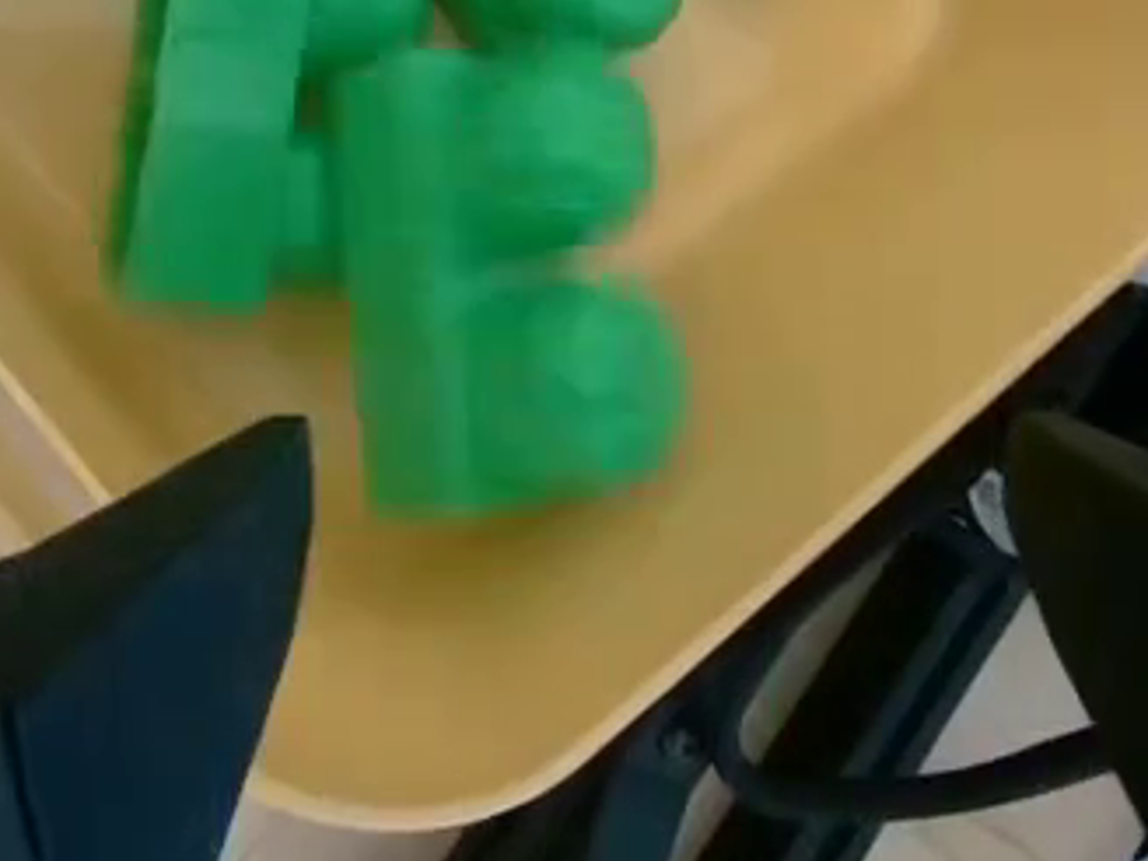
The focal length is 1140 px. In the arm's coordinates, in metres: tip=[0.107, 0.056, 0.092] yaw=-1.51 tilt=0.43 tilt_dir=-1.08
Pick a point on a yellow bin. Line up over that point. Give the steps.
Yellow bin: pixel (1069, 155)
Going straight down, the gripper lands at: (502, 352)
Offset right in the image ≈ 0.088 m
Offset up in the image ≈ 0.024 m
Image right, in the arm's axes = (cos(yaw), sin(yaw)) = (cos(-1.51), sin(-1.51)) = (0.061, -0.998)
Image up, in the arm's axes = (-sin(yaw), cos(yaw)) = (0.998, 0.061)
Move = offset right · image right + offset up · image up = 0.088 · (0.061, -0.998) + 0.024 · (0.998, 0.061) = (0.029, -0.086) m
Target = tip + move = (0.107, 0.056) + (0.029, -0.086) = (0.136, -0.030) m
Distance to move = √(0.029² + (-0.086)²) = 0.091 m
Lined up before the move (within 0.02 m)? 0.091 ≥ 0.02, so no
